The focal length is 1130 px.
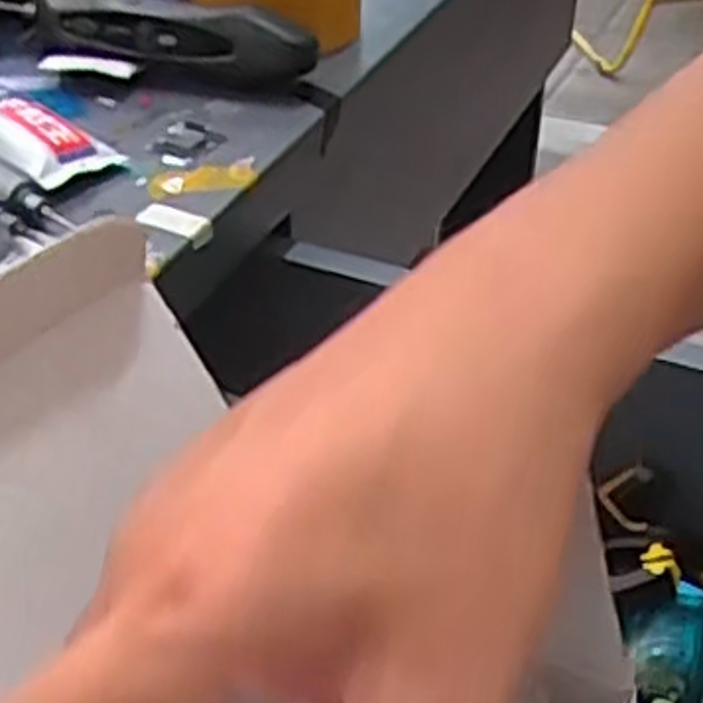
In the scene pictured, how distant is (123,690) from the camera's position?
20.8cm

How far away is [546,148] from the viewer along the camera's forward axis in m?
2.12

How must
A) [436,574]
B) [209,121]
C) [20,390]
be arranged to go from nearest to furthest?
[436,574]
[20,390]
[209,121]

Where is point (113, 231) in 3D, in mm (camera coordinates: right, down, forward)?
(-62, -31, 293)

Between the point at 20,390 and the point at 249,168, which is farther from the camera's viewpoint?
the point at 249,168

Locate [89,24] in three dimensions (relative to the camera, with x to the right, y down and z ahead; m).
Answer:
(-0.128, -0.159, 0.552)

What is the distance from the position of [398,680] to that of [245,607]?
0.104ft

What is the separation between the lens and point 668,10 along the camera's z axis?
233.3 cm

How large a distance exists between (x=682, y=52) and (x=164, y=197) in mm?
2263

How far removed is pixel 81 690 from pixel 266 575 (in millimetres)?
42

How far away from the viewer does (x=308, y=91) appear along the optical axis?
0.55 m

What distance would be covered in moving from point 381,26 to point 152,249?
0.26 m

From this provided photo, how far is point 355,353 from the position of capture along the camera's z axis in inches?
9.18

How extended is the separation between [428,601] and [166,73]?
0.40m

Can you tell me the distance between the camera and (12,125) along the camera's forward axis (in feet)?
1.56

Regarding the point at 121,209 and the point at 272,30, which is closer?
the point at 121,209

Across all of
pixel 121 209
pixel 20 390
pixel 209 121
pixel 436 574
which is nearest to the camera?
pixel 436 574

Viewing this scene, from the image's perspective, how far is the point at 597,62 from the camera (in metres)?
2.36

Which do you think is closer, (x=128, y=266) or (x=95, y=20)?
(x=128, y=266)

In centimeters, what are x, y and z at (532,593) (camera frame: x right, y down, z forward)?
(3.3, 4.5, 20.8)

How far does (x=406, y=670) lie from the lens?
0.21 meters

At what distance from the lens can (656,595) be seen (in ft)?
1.54

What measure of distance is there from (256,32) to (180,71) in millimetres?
42
